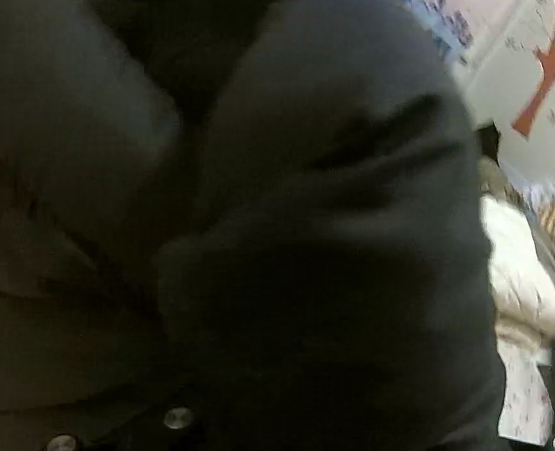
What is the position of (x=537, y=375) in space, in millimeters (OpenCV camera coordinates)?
(410, 237, 495)

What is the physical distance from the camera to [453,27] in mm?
1233

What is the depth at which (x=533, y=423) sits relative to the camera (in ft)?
1.317

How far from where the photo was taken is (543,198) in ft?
4.038

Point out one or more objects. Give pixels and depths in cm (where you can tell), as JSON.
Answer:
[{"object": "black puffer jacket", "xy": [247, 202]}, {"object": "tree decal", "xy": [552, 62], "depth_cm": 122.4}]

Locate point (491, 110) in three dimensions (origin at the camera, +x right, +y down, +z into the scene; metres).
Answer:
(0.915, -0.511, 1.481)

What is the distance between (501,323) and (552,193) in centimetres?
97.6

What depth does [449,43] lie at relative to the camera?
1.296 m

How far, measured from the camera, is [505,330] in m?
0.545

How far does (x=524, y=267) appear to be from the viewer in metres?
0.568

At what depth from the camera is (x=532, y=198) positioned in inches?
49.70

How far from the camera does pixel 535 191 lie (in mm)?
1259
